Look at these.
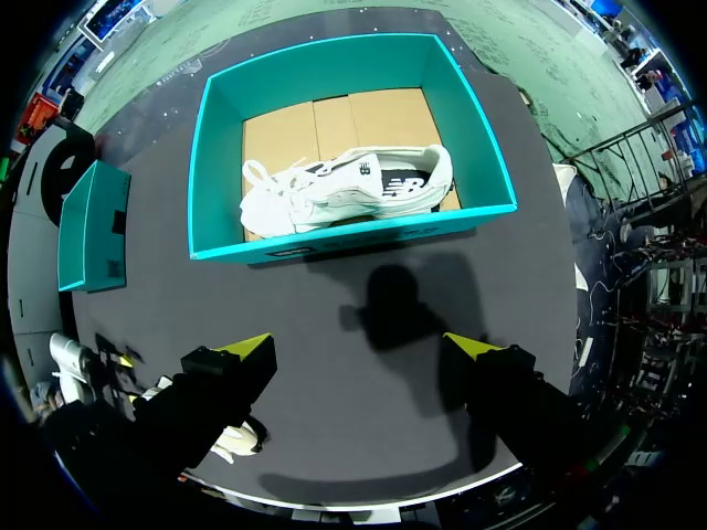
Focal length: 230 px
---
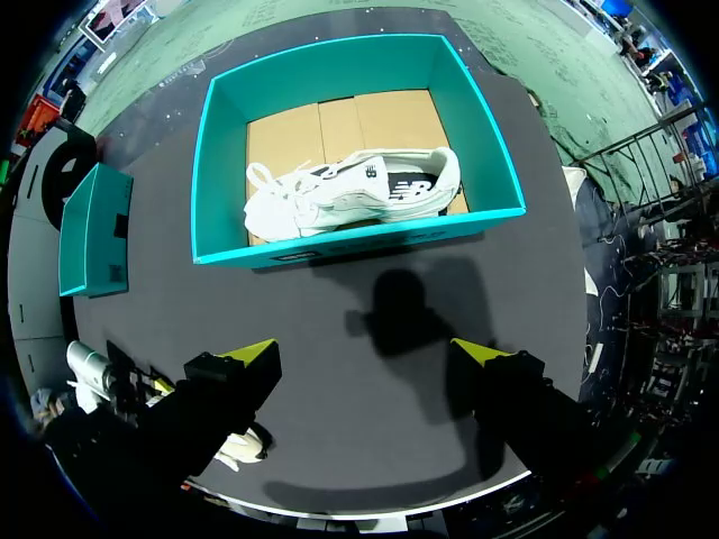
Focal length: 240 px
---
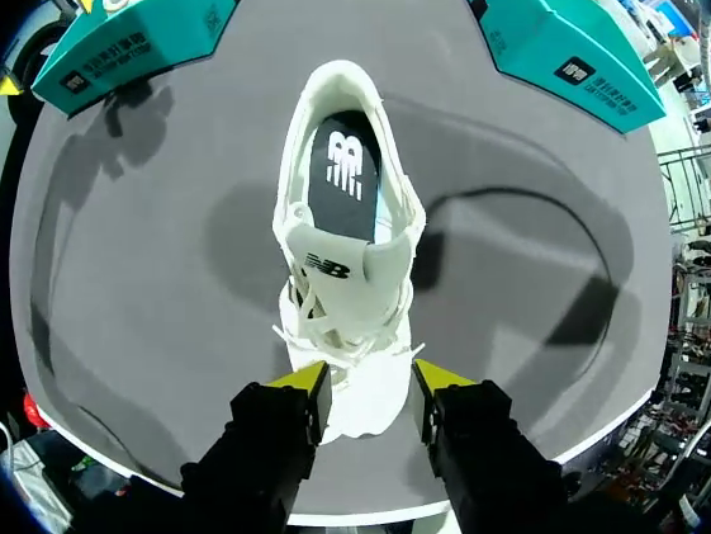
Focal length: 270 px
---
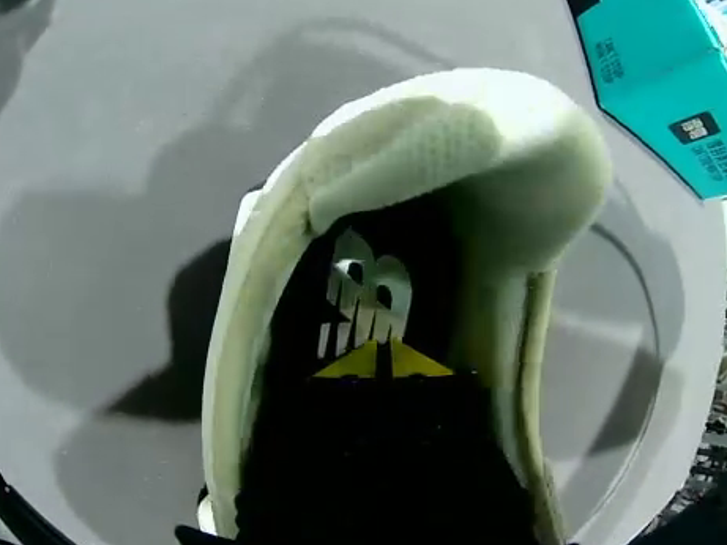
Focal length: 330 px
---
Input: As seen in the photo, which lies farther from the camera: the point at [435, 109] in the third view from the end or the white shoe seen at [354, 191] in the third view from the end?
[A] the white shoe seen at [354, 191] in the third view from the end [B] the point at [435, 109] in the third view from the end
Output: B
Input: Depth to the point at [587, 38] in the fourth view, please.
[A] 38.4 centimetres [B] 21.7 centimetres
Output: B
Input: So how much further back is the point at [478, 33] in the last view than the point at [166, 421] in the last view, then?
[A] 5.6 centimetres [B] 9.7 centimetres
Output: A
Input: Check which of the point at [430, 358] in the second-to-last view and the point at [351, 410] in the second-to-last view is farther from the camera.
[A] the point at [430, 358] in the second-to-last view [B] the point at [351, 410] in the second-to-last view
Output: A
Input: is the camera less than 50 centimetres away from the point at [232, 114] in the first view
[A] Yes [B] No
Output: A
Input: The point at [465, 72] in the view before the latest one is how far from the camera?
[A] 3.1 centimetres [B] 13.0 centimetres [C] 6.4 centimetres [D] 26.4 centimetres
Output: D
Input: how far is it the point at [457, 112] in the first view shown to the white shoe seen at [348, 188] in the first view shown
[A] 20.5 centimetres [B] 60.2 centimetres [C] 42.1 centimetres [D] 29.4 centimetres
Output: A
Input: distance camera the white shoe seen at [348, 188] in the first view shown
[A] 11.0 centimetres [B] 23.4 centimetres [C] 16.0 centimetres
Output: B
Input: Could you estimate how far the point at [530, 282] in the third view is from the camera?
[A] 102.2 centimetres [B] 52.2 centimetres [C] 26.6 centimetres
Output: C
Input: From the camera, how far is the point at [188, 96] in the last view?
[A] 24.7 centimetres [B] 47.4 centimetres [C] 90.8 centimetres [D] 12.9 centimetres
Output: D
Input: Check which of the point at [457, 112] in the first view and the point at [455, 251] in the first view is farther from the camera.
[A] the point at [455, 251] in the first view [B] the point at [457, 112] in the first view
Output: A
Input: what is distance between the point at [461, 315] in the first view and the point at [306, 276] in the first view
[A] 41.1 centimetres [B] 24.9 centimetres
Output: B
